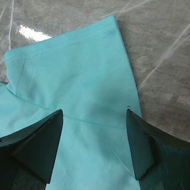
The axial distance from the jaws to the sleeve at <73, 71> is 6.8 cm.
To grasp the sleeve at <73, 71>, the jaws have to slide left.
